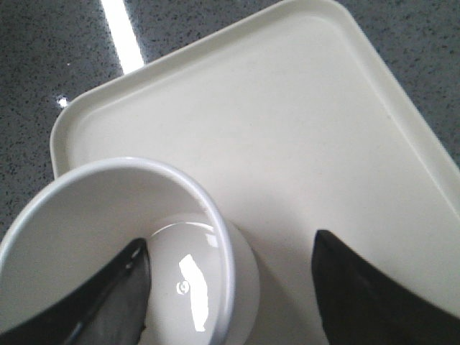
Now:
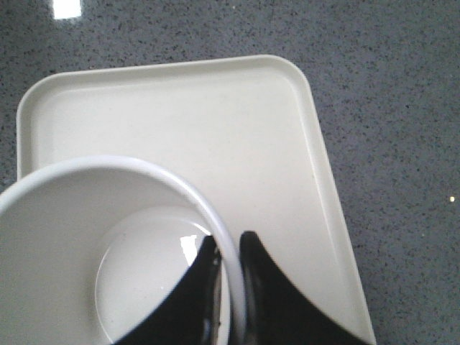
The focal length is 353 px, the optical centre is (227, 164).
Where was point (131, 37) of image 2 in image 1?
[144, 40]
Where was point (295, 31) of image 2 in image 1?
out of view
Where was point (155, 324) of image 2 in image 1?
on the gripper
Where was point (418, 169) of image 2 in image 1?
out of view
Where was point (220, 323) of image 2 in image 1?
on the gripper
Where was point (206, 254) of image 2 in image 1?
on the gripper
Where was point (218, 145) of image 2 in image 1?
[258, 117]
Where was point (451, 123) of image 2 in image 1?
out of view
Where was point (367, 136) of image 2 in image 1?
[450, 48]
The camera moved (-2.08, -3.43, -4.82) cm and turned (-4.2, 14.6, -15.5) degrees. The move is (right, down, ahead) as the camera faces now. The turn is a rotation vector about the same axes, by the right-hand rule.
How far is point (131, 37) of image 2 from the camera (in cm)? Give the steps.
Match in image 1: (144, 40)
Lens distortion: small
With the camera's turn undone = (144, 40) rotated by (4.2, -14.6, 15.5) degrees = (84, -35)
Disparity in y = -35 − 37 = -72 px
Pixels from centre = -35 − 164 = -199 px
Depth = (focal length × move down − pixels from centre × move ahead) / disparity = (353 × (-3.43) − (-199) × (-4.82)) / (-72) = (-1210.79 − 959.18) / (-72) = -2169.97 / (-72) = 30.1 cm
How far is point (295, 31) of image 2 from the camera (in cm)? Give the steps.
Match in image 1: out of view, so can't triangulate
Estimated depth ≈ 31.5 cm
